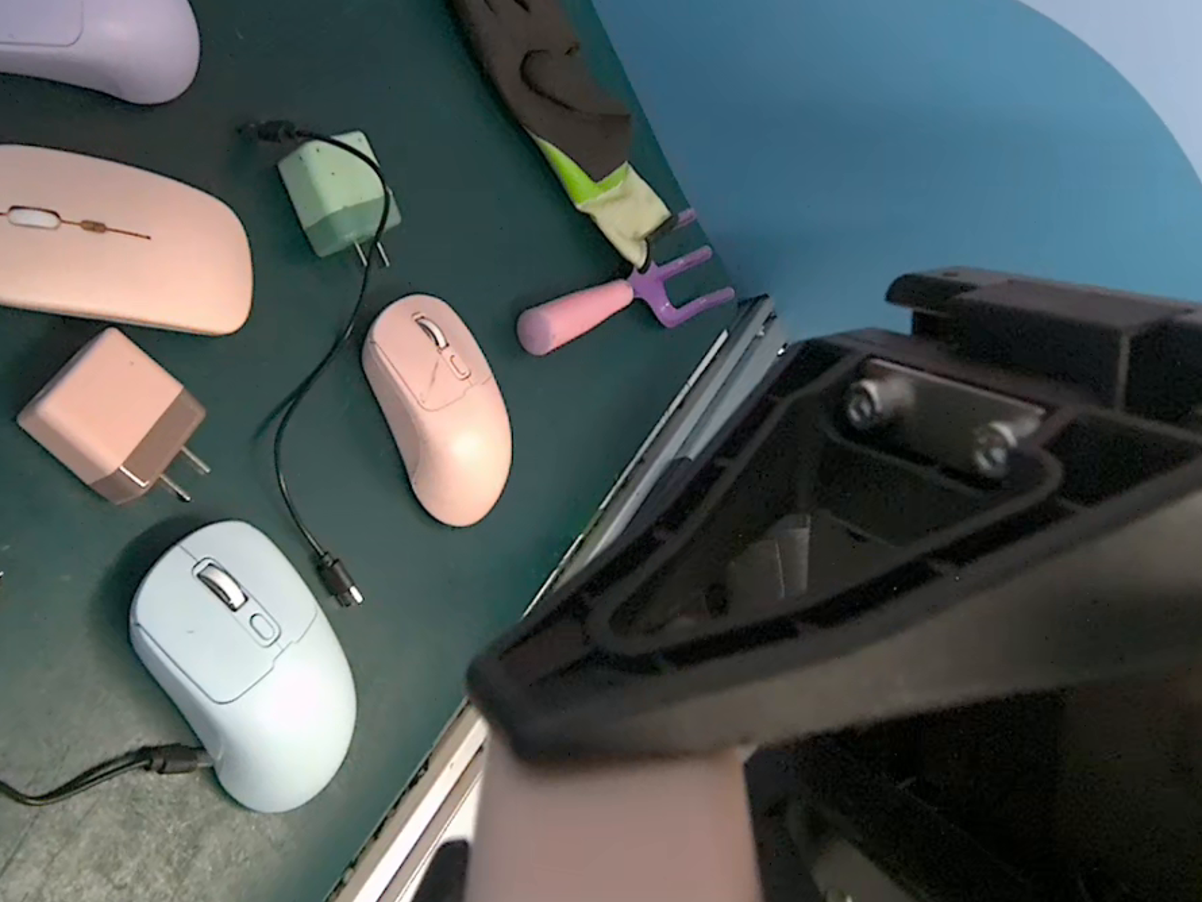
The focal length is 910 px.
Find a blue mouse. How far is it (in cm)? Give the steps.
Location: (232, 639)
Edges: (174, 545), (327, 781)
Span in the image = √((327 − 174)² + (781 − 545)²) = 281 px
Real span ≈ 10.2 cm
Distance from the camera = focal length × real span ÷ span in the image = 910 × 10.2 ÷ 281 = 33.0 cm
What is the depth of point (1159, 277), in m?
0.65
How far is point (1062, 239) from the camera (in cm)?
66.7
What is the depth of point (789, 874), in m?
0.09
